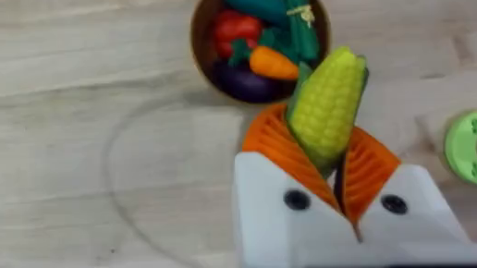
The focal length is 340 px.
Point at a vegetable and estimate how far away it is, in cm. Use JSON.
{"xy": [237, 26], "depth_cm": 39.9}
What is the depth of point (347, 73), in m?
0.166
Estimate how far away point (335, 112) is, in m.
0.168
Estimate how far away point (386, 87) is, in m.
0.436
